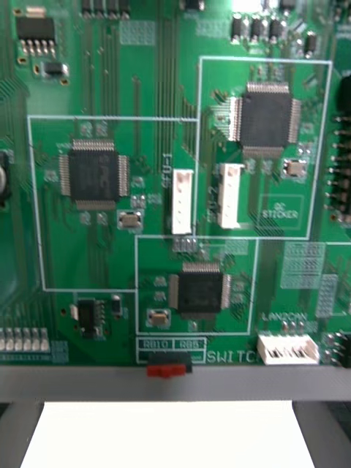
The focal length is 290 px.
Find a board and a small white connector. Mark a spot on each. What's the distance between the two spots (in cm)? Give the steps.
Board: pixel (172, 187), depth ≈ 5.8 cm
Small white connector: pixel (288, 349), depth ≈ 6.5 cm
Difference in the image plane ≈ 4.5 cm
Depth difference = 6.5 - 5.8 = 0.7 cm
Straight-line distance = √(difference in the image plane² + depth difference²) = √(4.5² + 0.7²) = 4.6 cm
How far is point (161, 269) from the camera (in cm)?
6.2
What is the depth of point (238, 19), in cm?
5.1
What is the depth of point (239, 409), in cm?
24.2
